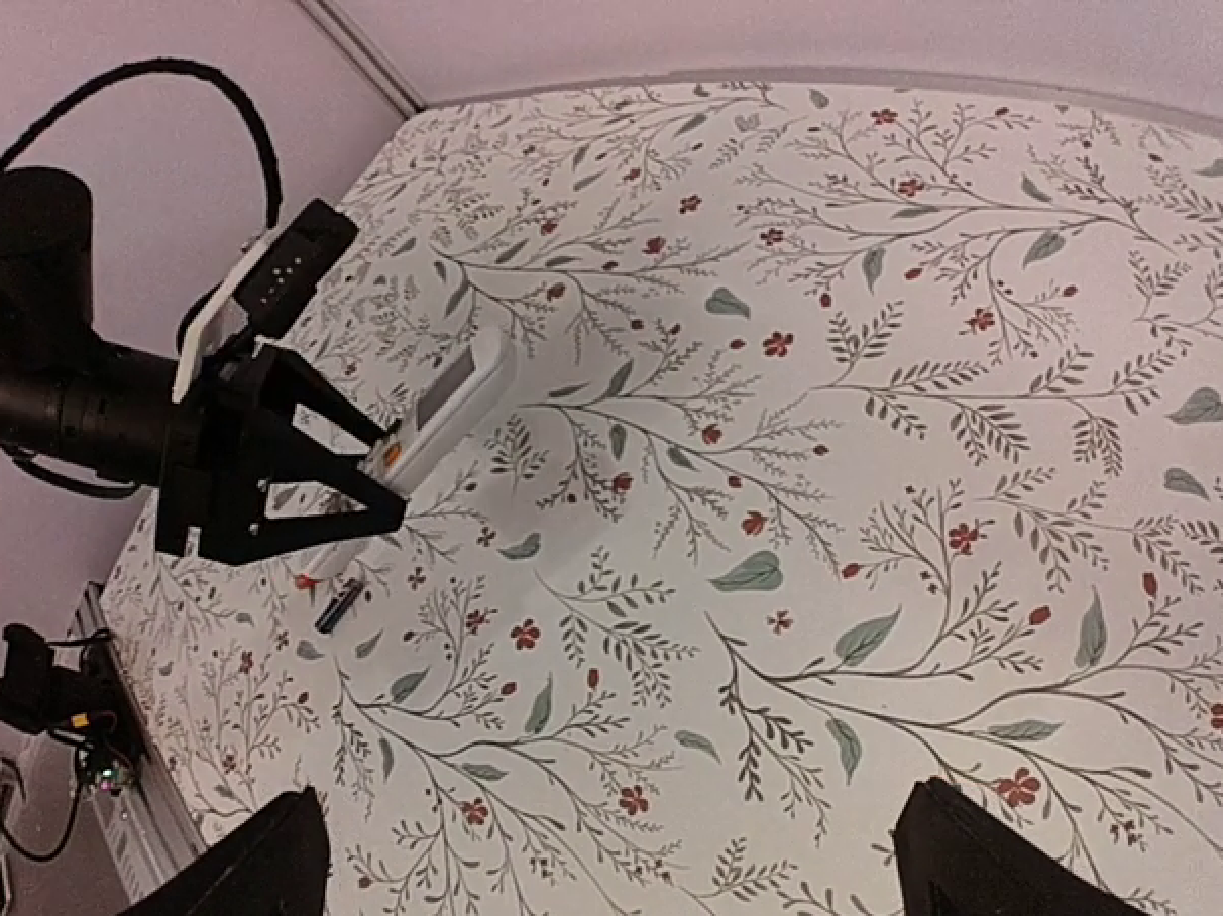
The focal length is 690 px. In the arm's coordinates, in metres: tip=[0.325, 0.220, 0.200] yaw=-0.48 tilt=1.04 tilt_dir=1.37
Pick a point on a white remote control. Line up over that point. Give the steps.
White remote control: at (463, 398)
Spot straight below the gripper: (815, 834)
Gap right in the image ≈ -0.097 m
Gap up in the image ≈ 0.167 m
Image right, in the arm's axes = (cos(yaw), sin(yaw)) = (cos(-0.48), sin(-0.48)) = (0.887, -0.462)
Image up, in the arm's axes = (-sin(yaw), cos(yaw)) = (0.462, 0.887)
Move = gap right × image right + gap up × image up = -0.097 × (0.887, -0.462) + 0.167 × (0.462, 0.887) = (-0.009, 0.193) m
New position = tip + move = (0.325, 0.220) + (-0.009, 0.193) = (0.316, 0.413) m
Length of the move = √((-0.009)² + 0.193²) = 0.193 m
Lined up before moving (within 0.02 m)? 0.193 ≥ 0.02, so no
